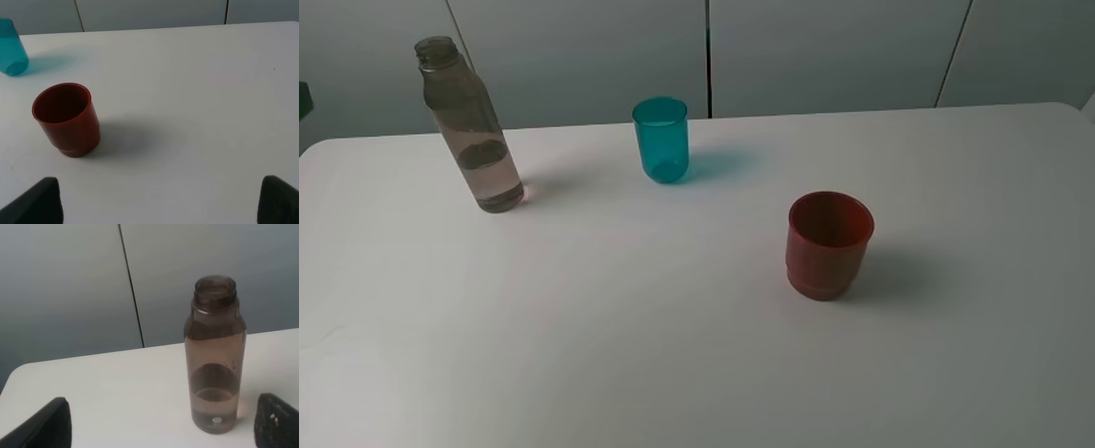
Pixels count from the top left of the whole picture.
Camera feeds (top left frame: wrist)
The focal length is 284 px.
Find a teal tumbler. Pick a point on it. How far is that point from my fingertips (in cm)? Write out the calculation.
Where the fingertips would meet: pixel (156, 183), depth: about 12.0 cm
Teal tumbler: pixel (11, 46), depth: about 48.6 cm
Ahead = object depth - fingertip depth = 48.6 - 12.0 = 36.6 cm
Right of the fingertips: about -23.7 cm
Down from the fingertips: about -14.1 cm
Total distance = sqrt(ahead^2 + right^2 + down^2) = sqrt(36.6^2 + (-23.7)^2 + (-14.1)^2) = 45.8 cm
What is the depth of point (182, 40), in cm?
55.9
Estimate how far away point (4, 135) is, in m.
0.417
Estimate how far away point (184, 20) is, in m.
0.680
